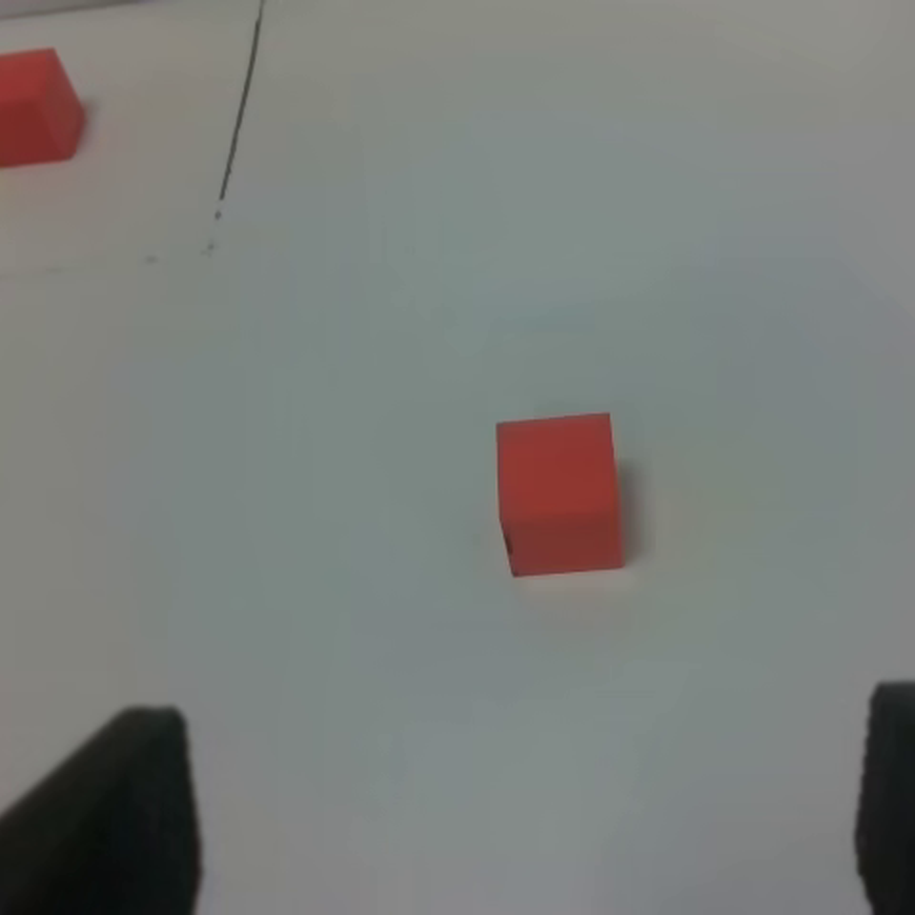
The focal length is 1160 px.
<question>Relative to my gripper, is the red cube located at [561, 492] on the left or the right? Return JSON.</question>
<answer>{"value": "right"}</answer>
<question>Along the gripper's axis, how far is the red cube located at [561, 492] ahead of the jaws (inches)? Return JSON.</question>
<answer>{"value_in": 9.3}</answer>
